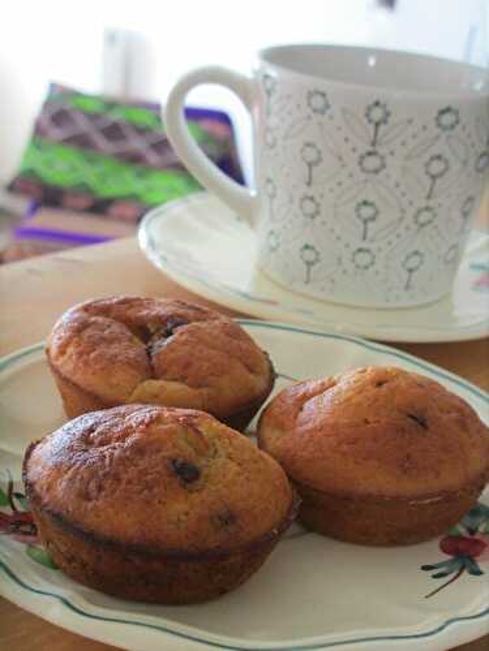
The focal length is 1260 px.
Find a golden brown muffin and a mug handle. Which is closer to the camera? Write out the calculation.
Golden brown muffin: at (157, 501), depth: about 29.9 cm
Mug handle: at (191, 147), depth: about 46.6 cm
Compare the depths: 29.9 < 46.6
Closer: golden brown muffin
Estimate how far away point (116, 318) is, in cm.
36.6
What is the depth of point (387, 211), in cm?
42.2
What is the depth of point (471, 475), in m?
0.33
